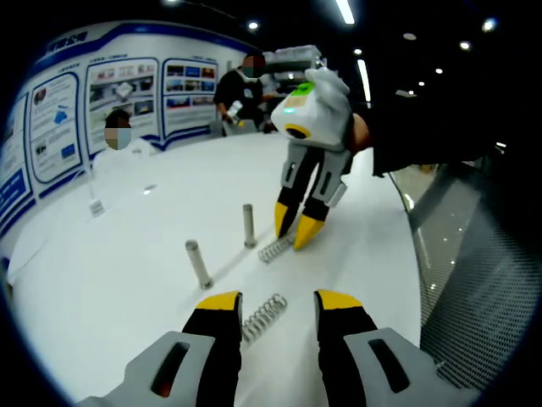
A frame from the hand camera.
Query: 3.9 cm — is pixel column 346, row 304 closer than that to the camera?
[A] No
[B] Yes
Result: A
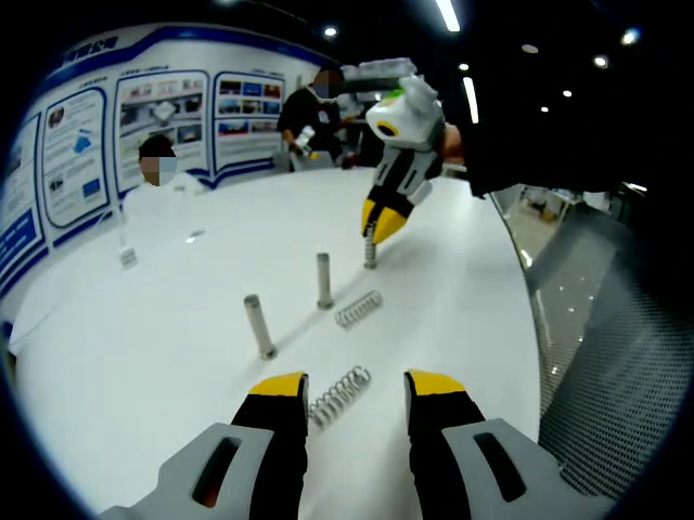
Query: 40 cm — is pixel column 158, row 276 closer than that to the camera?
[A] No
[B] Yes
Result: B
